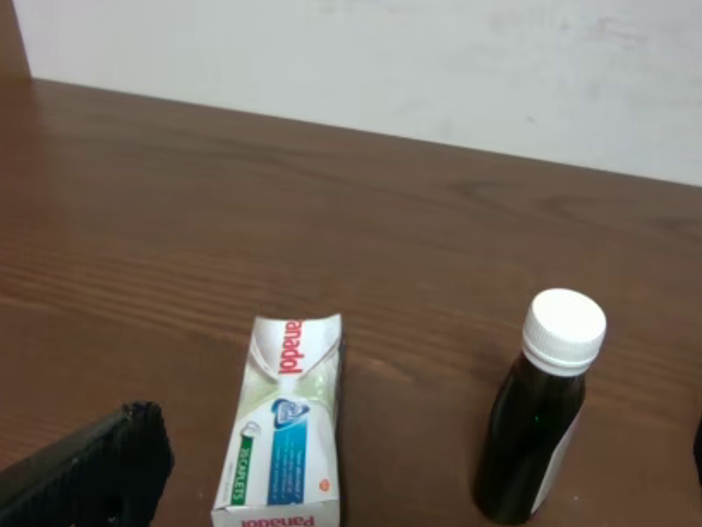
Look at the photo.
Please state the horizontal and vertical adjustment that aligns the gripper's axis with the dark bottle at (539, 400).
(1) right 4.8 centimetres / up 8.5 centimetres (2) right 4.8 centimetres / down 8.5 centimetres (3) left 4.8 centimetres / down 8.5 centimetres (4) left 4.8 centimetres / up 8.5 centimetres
(2)
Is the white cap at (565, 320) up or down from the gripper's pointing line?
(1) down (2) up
(1)
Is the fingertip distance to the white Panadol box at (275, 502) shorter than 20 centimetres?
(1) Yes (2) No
(1)
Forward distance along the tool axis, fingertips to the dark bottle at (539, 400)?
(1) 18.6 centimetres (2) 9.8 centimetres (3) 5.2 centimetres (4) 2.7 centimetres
(2)
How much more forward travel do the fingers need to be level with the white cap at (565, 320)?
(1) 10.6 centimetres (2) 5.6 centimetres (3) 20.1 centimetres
(1)
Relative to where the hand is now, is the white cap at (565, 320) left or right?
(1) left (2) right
(2)
